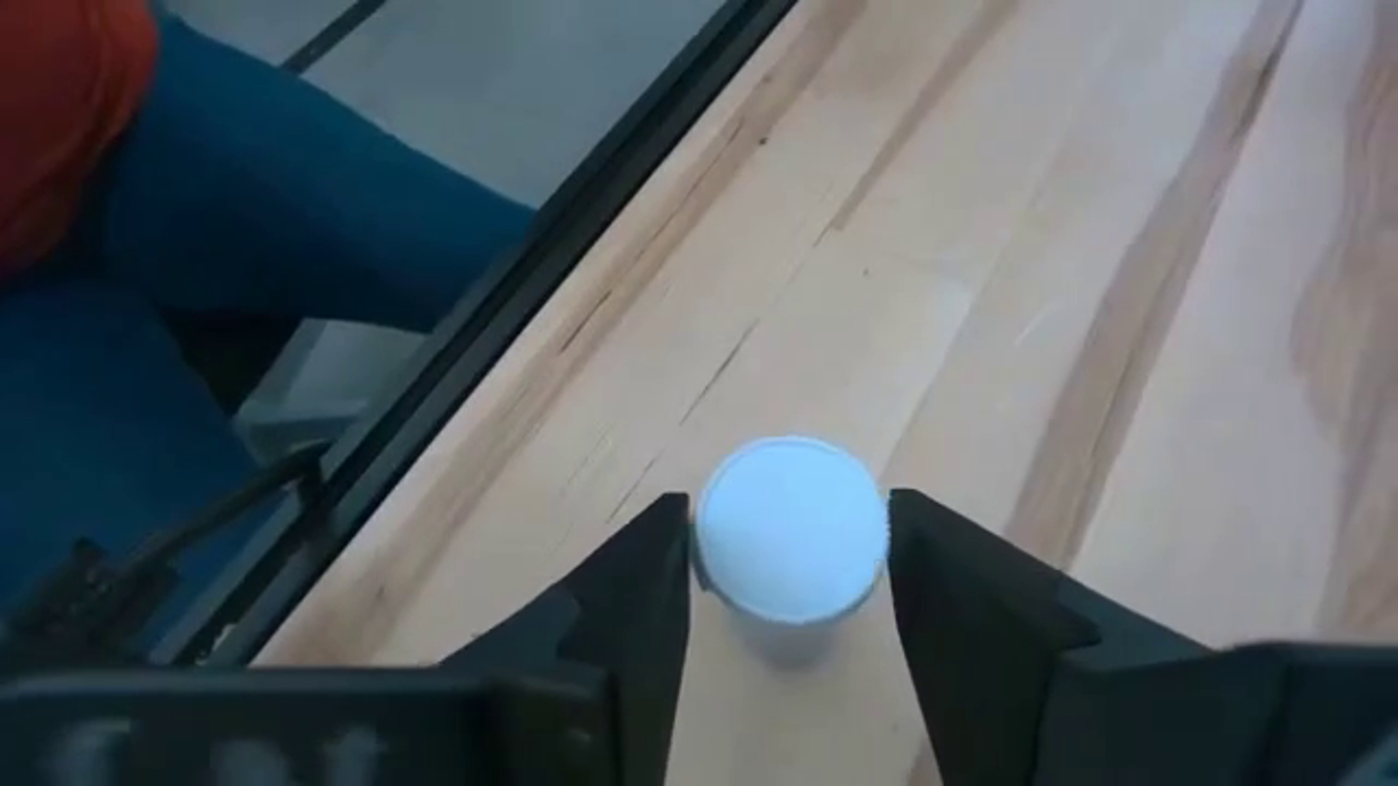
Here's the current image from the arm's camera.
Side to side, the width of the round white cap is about 0.03 m.
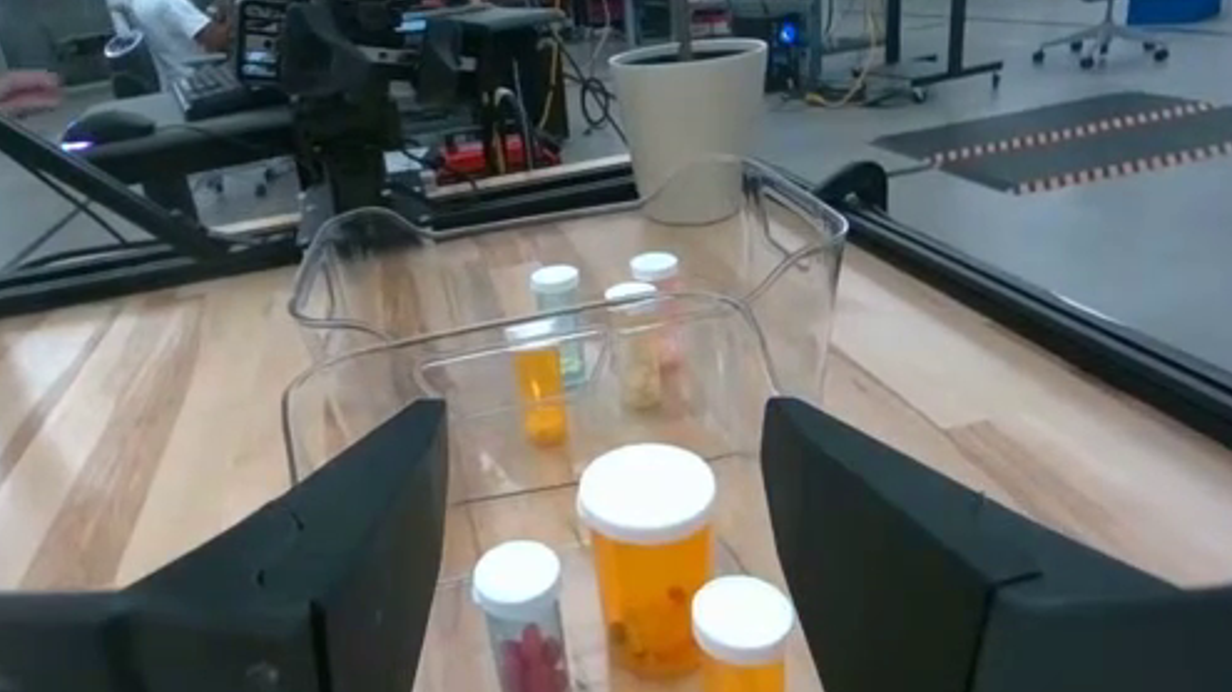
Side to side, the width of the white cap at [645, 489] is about 0.04 m.
